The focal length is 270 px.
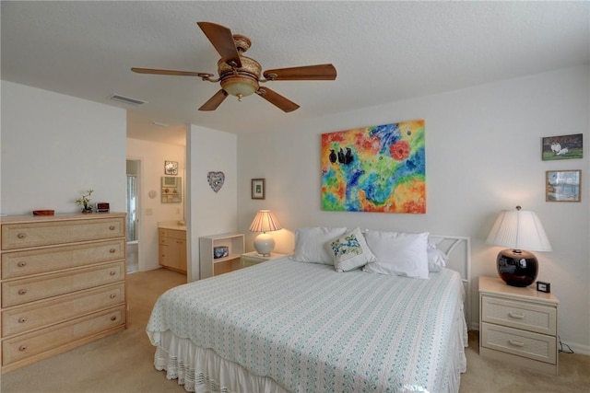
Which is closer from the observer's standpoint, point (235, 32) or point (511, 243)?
point (235, 32)

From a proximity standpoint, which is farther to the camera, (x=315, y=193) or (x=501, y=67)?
(x=315, y=193)

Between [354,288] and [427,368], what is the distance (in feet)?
3.24

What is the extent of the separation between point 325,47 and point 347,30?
217mm

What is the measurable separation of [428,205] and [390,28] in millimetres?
1862

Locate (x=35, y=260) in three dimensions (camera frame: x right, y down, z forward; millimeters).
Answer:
(-2194, 538, 2268)

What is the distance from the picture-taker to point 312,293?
6.70 feet

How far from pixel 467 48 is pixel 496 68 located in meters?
0.55

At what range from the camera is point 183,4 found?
150 centimetres

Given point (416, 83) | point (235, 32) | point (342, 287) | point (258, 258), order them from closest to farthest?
point (235, 32) < point (342, 287) < point (416, 83) < point (258, 258)

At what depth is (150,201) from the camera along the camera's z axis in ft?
16.8

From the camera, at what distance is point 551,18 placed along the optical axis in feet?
5.41

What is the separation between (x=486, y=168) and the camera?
8.59 ft

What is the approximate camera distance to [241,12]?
1.56 meters

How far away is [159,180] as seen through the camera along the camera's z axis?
207 inches

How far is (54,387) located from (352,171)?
10.8ft

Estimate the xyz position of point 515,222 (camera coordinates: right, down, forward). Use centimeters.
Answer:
(185, 22, 225)

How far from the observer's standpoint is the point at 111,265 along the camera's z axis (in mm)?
2740

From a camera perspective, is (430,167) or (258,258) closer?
(430,167)

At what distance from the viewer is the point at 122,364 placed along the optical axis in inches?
86.7

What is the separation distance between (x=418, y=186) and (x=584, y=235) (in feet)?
4.41

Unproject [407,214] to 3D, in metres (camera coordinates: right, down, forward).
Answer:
(1.27, 0.21, 3.01)

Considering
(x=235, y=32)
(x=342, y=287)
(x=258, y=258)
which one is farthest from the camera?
(x=258, y=258)
